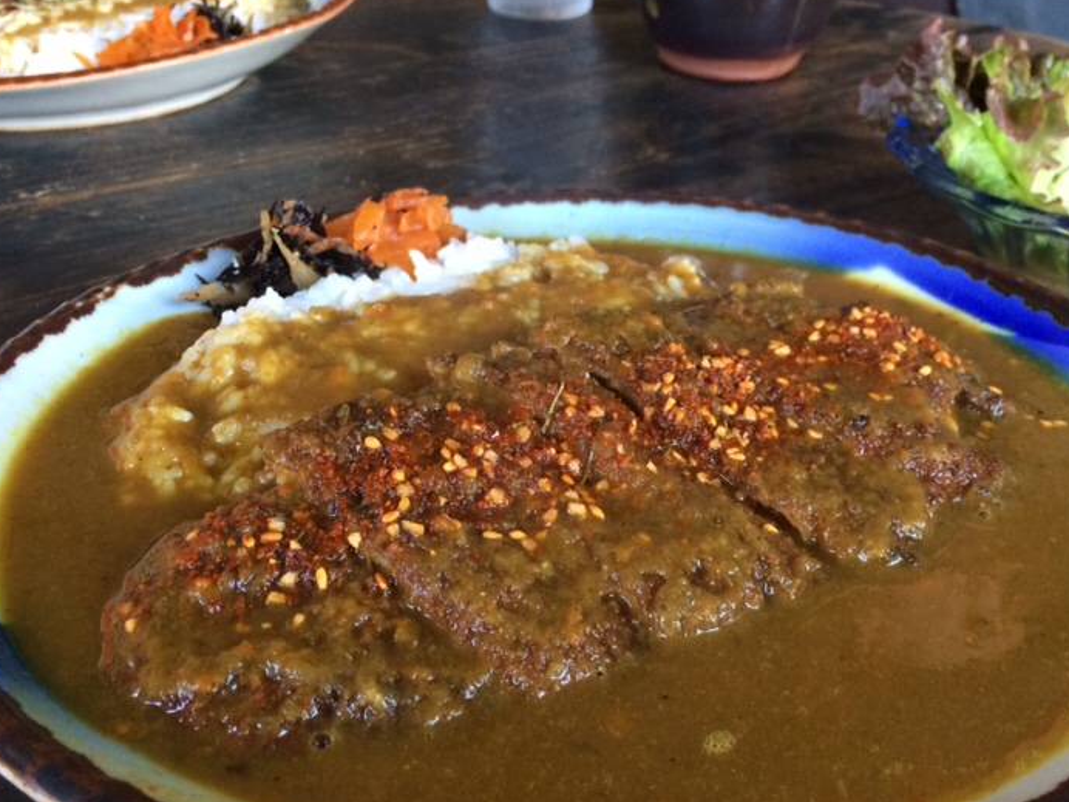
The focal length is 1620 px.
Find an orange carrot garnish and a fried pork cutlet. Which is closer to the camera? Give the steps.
Orange carrot garnish: pixel (397, 227), depth ≈ 40.8 cm
Fried pork cutlet: pixel (550, 510), depth ≈ 31.5 cm
Comparison: 31.5 < 40.8
Closer: fried pork cutlet
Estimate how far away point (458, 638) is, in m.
0.30
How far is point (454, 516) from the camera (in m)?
0.31
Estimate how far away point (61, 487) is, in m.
0.33
